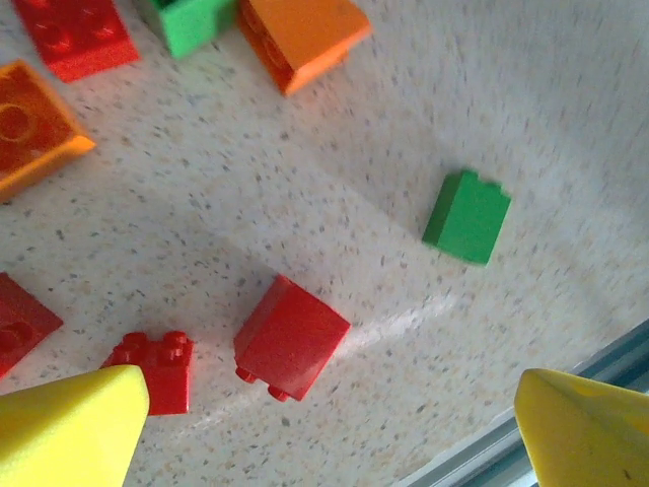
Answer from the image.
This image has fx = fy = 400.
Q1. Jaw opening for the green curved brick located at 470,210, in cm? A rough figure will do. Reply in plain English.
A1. To grasp the green curved brick located at 470,210, the gripper must open about 3 cm.

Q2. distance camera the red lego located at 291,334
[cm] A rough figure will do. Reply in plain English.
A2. In camera coordinates, the red lego located at 291,334 has a depth of 16 cm.

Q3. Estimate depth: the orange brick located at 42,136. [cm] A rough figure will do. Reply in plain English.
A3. The orange brick located at 42,136 is at a depth of 14 cm.

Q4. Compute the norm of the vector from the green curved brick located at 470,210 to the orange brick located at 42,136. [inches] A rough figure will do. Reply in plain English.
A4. The estimated distance from the orange brick located at 42,136 to the green curved brick located at 470,210 is 7 in.

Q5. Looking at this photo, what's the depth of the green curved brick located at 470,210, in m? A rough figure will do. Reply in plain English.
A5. The green curved brick located at 470,210 lies at roughly 0.19 m from the camera.

